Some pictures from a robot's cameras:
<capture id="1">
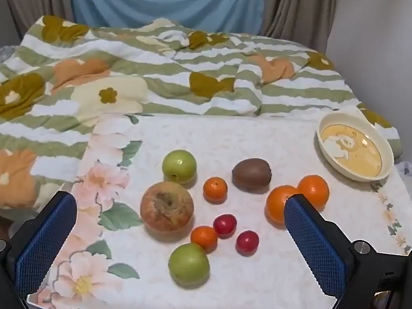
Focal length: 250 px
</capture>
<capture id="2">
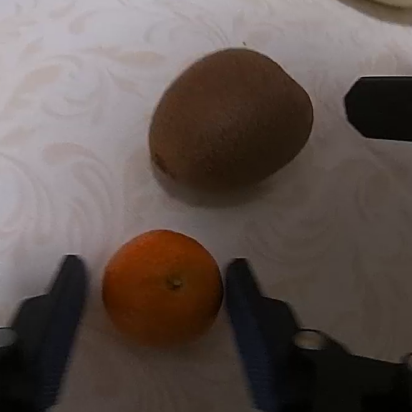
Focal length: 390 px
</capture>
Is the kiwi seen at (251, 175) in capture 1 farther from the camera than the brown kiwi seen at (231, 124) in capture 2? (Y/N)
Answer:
Y
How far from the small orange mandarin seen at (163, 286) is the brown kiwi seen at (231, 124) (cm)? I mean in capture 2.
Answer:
roughly 5.6 cm
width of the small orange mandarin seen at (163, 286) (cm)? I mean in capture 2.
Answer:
roughly 3.5 cm
